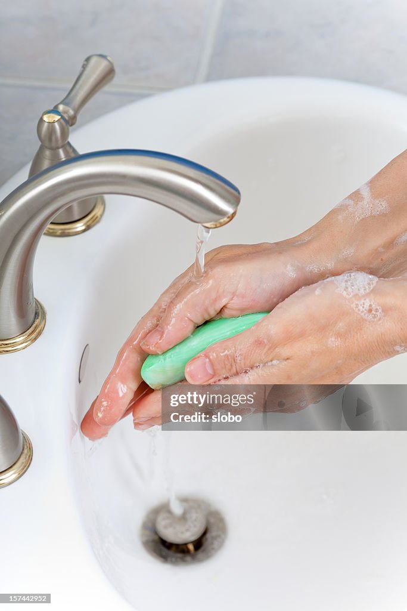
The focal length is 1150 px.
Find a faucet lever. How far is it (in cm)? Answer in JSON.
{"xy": [64, 148], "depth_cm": 73.1}
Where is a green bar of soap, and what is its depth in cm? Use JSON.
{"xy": [192, 348], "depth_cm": 69.6}
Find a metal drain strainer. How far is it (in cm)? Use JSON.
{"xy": [183, 532], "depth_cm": 73.9}
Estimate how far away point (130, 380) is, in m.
0.706
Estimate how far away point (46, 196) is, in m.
0.613
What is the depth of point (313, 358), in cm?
68.6
